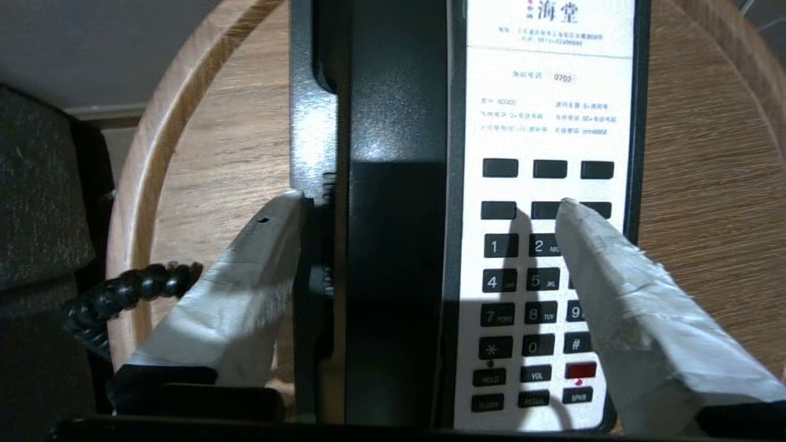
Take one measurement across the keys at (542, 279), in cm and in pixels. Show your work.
Real size ≈ 1.0 cm
Edges: (527, 279), (559, 279)
Size in pixels = 559 − 527 = 32 px
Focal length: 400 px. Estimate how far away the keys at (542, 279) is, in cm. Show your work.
Distance = focal length × real size ÷ size in pixels = 400 × 1.0 ÷ 32 = 12.5 cm
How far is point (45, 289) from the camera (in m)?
0.546
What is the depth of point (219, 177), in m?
0.206
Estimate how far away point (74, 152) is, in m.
0.623
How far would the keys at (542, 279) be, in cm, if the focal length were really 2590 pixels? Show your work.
Distance = focal length × real size ÷ size in pixels = 2590 × 1.0 ÷ 32 = 80.9 cm
